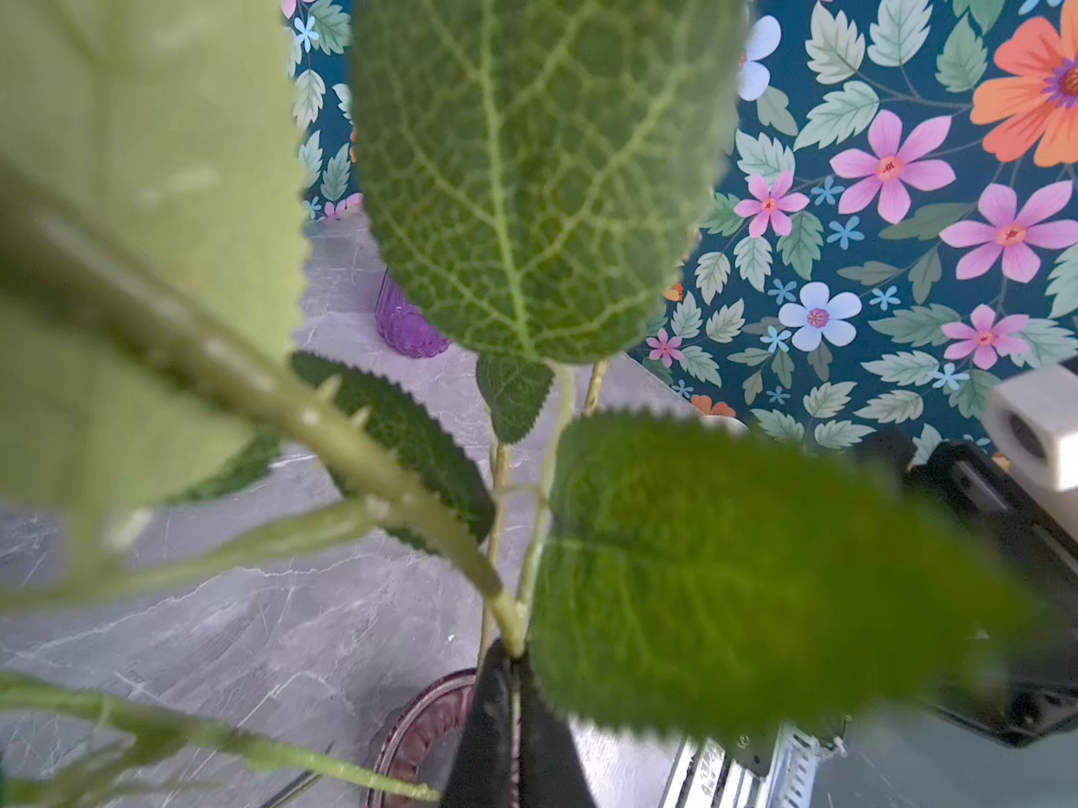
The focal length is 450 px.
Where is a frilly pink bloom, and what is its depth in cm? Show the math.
Location: (991, 340)
Opposite edges: (985, 305), (985, 369)
Size in the image = 369 - 305 = 64 px
Actual size ≈ 7.2 cm
Distance = focal length × actual size / size in the image = 450 × 7.2 / 64 = 50.6 cm
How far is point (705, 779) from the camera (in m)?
0.43
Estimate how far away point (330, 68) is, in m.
0.56
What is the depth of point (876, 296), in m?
0.54
